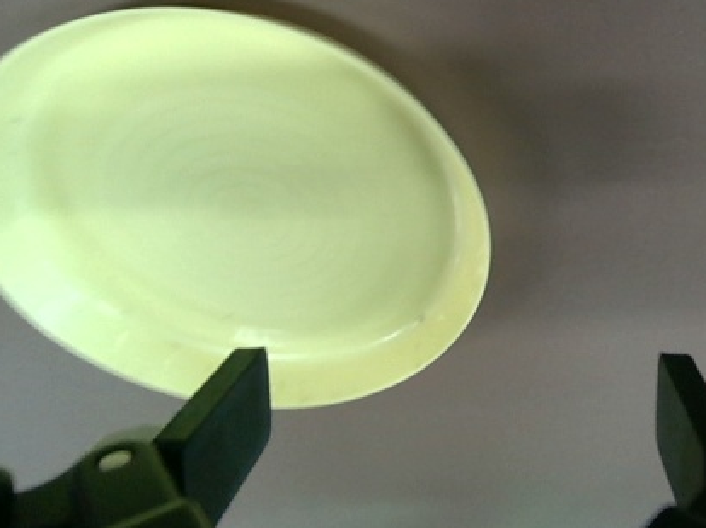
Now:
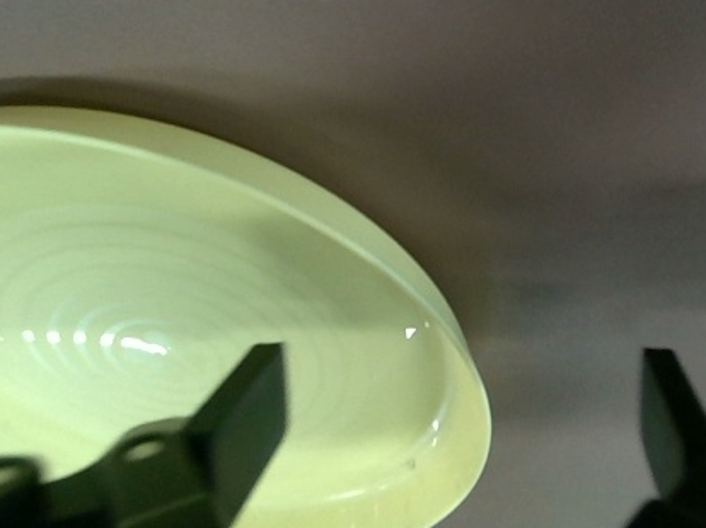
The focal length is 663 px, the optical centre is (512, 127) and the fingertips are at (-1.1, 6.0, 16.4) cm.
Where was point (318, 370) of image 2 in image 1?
[361, 232]
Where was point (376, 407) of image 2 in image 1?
[401, 262]
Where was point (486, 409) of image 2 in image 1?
[484, 269]
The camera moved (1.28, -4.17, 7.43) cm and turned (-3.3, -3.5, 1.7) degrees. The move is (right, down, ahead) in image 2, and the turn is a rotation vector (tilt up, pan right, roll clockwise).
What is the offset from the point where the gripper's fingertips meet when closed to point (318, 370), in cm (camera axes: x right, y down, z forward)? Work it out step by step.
Match in image 1: (361, 232)
Lens distortion: small
Without the rotation = (361, 232) rotated by (3.3, 3.5, -1.7) degrees = (407, 196)
Disparity in y = 196 - 370 = -174 px
Pixels from centre = 196 - 127 = 69 px
Depth = (focal length × move down - pixels from centre × move ahead) / disparity = (663 × (-4.17) - 69 × 7.43) / (-174) = (-2764.71 - 512.67) / (-174) = -3277.38 / (-174) = 18.8 cm
Right of the camera = (x - centre x) × depth / focal length = (318 - 512) × 18.8 / 663 = -5.5 cm
Down from the camera = (y - centre y) × depth / focal length = (370 - 127) × 18.8 / 663 = 6.9 cm
Offset = (right, down, depth) - fingertips = (-5.5, 6.9, 18.8) - (-1.1, 6.0, 16.4) = (-4.4, 0.9, 2.4) cm
Between the fingers? no
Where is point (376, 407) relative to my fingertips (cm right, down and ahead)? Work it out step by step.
Match in image 1: (401, 262)
Lens distortion: small
Without the rotation = (401, 262) rotated by (3.3, 3.5, -1.7) degrees = (447, 224)
Disparity in y = 224 - 407 = -183 px
Pixels from centre = 224 - 127 = 97 px
Depth = (focal length × move down - pixels from centre × move ahead) / disparity = (663 × (-4.17) - 97 × 7.43) / (-183) = (-2764.71 - 720.71) / (-183) = -3485.42 / (-183) = 19.0 cm
Right of the camera = (x - centre x) × depth / focal length = (376 - 512) × 19.0 / 663 = -3.9 cm
Down from the camera = (y - centre y) × depth / focal length = (407 - 127) × 19.0 / 663 = 8.0 cm
Offset = (right, down, depth) - fingertips = (-3.9, 8.0, 19.0) - (-1.1, 6.0, 16.4) = (-2.8, 2.0, 2.6) cm
Between the fingers? no
